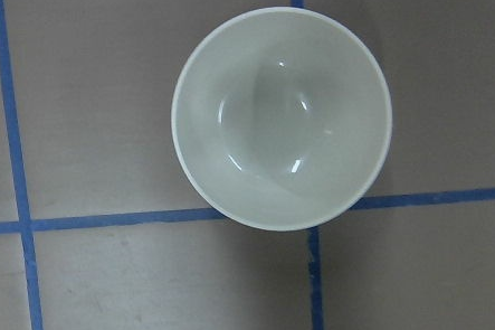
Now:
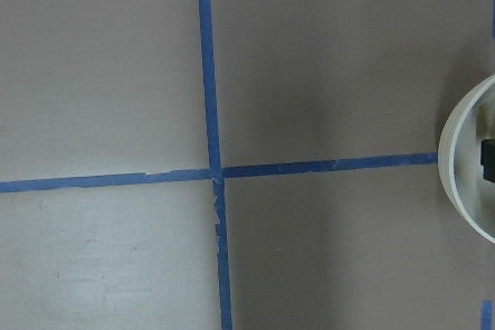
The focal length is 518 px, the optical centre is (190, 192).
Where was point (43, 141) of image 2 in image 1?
[127, 173]
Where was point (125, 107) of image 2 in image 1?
[216, 137]
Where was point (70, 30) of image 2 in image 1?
[160, 56]
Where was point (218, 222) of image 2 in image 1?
[311, 259]
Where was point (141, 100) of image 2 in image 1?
[233, 129]
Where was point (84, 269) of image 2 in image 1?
[167, 310]
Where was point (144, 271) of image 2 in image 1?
[232, 313]
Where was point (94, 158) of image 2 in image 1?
[181, 191]
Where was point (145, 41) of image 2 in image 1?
[239, 68]
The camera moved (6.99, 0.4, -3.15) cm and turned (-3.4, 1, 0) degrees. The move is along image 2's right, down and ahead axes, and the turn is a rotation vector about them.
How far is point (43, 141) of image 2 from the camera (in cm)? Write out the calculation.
Same point in image 1: (127, 173)
Lens distortion: small
Without the rotation = (127, 173) rotated by (3.4, -1, 0) degrees = (118, 142)
Parallax in x = 118 - 43 = 75 px
Pixels from centre = 118 - 190 = -72 px
Depth = (focal length × move right - pixels from centre × move ahead) / parallax = (518 × 6.99 - (-72) × (-3.15)) / 75 = (3620.82 - 226.8) / 75 = 3394.02 / 75 = 45.3 cm
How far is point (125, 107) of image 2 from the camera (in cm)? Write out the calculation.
Same point in image 1: (216, 137)
Lens distortion: small
Without the rotation = (216, 137) rotated by (3.4, -1, 0) degrees = (207, 106)
Parallax in x = 207 - 125 = 82 px
Pixels from centre = 207 - 190 = 17 px
Depth = (focal length × move right - pixels from centre × move ahead) / parallax = (518 × 6.99 - 17 × (-3.15)) / 82 = (3620.82 - (-53.55)) / 82 = 3674.37 / 82 = 44.8 cm
